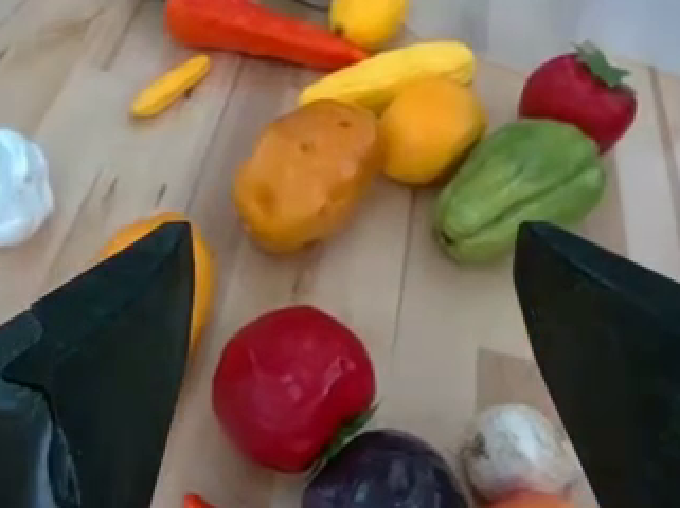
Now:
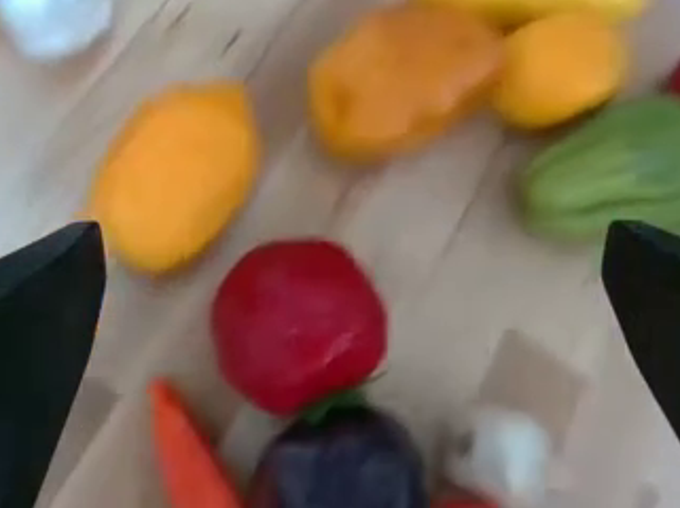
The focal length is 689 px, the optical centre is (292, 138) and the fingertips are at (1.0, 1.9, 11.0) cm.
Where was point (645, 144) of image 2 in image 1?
[517, 153]
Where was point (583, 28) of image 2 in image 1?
[436, 87]
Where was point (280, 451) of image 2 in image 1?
[315, 493]
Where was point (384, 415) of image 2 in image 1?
[397, 433]
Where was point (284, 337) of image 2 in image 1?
[283, 386]
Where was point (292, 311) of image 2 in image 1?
[282, 361]
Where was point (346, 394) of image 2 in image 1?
[356, 426]
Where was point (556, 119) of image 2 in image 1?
[443, 165]
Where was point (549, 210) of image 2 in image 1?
[467, 231]
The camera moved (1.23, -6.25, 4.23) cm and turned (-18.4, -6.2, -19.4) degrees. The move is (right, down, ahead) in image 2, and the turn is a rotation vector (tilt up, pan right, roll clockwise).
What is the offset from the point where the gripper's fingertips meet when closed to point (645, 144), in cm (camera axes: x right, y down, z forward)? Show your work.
Match in image 1: (517, 153)
Lens distortion: small
Corrected for the turn = (517, 153) rotated by (18.4, 6.2, 19.4) degrees = (629, 20)
Parallax in y = 20 - 144 = -124 px
Pixels from centre = 20 - 138 = -118 px
Depth = (focal length · move down - pixels from centre · move ahead) / parallax = (689 · (-6.25) - (-118) · 4.23) / (-124) = (-4306.25 - (-499.14)) / (-124) = -3807.11 / (-124) = 30.7 cm
Right of the camera = (x - centre x) · depth / focal length = (645 - 292) · 30.7 / 689 = 15.7 cm
Down from the camera = (y - centre y) · depth / focal length = (144 - 138) · 30.7 / 689 = 0.3 cm
From the fingertips = (right, down, depth) - fingertips = (15.7, 0.3, 30.7) - (1.0, 1.9, 11.0) = (14.7, -1.6, 19.7) cm
Between the fingers? no
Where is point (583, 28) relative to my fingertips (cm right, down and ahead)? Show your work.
Match in image 1: (436, 87)
Lens distortion: small
Corrected for the turn = (436, 87) rotated by (18.4, 6.2, 19.4) degrees = (577, -78)
Parallax in y = -78 - 28 = -106 px
Pixels from centre = -78 - 138 = -216 px
Depth = (focal length · move down - pixels from centre · move ahead) / parallax = (689 · (-6.25) - (-216) · 4.23) / (-106) = (-4306.25 - (-913.68)) / (-106) = -3392.57 / (-106) = 32.0 cm
Right of the camera ≈ 13.7 cm
Down from the camera ≈ -5.2 cm
From the fingertips = (right, down, depth) - fingertips = (13.7, -5.2, 32.0) - (1.0, 1.9, 11.0) = (12.7, -7.1, 21.0) cm
Between the fingers? no
